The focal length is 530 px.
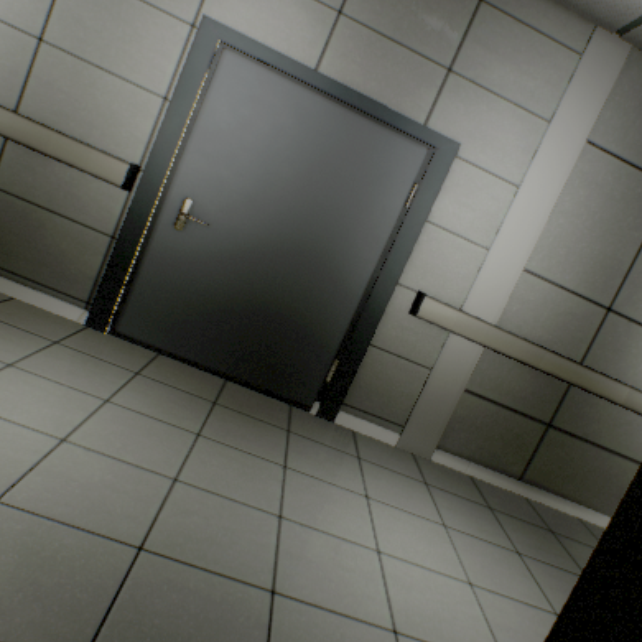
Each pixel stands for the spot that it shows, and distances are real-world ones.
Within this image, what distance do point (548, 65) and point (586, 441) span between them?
111 inches

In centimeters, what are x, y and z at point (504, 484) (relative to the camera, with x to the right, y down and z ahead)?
(146, 129, 407)

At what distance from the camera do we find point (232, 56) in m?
3.45

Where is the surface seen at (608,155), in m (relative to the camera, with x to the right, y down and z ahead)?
(2.08, -1.19, 3.62)

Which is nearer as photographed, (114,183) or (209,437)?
(209,437)

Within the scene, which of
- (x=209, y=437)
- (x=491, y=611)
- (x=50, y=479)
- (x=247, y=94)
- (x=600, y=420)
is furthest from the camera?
(x=600, y=420)

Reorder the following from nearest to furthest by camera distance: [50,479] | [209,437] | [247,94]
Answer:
[50,479] → [209,437] → [247,94]

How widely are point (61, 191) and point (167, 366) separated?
134 cm

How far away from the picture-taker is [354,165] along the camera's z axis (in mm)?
3588

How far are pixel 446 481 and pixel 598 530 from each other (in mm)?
1426

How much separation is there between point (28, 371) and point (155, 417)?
67 centimetres

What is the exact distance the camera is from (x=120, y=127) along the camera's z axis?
3542 mm

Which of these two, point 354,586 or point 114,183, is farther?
point 114,183

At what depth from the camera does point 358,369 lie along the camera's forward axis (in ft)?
12.7

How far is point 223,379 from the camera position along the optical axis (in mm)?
3853

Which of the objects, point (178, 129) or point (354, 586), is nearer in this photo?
point (354, 586)

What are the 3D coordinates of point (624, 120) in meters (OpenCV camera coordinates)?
(2.17, -1.43, 3.58)

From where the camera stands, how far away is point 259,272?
3.72 m

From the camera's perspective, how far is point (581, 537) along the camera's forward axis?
12.3 ft

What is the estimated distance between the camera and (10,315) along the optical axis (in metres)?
3.42

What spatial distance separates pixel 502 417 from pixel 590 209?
168 centimetres

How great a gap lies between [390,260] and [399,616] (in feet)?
7.47

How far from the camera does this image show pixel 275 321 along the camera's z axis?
12.4 feet
